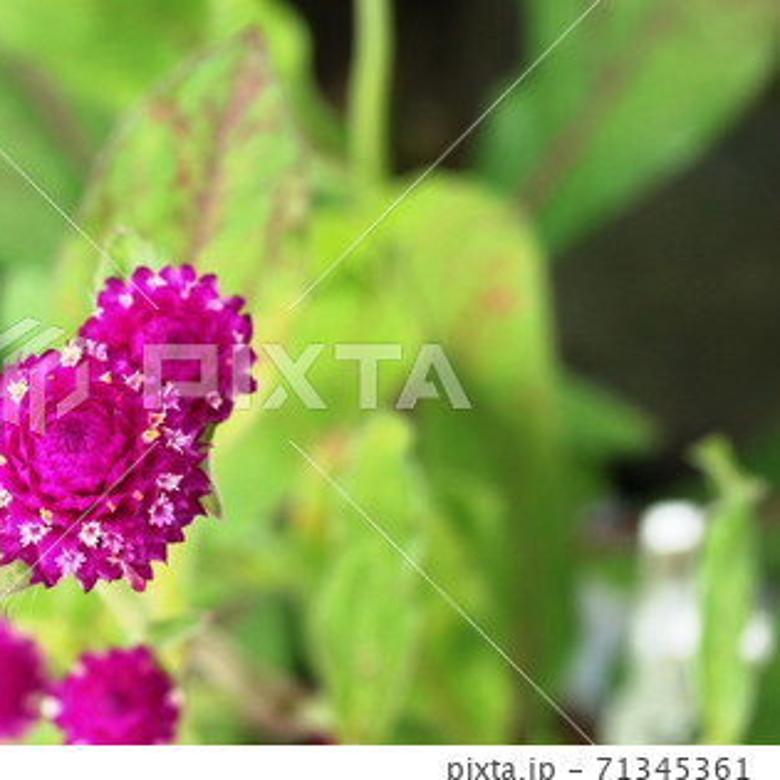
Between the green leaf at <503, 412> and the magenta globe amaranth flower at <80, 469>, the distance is 122 mm.
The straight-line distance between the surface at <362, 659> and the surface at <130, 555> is 78 mm.
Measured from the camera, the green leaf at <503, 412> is 318 mm away.
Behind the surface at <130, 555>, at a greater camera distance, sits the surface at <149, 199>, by 52 mm.
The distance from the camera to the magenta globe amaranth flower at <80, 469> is 206 mm.
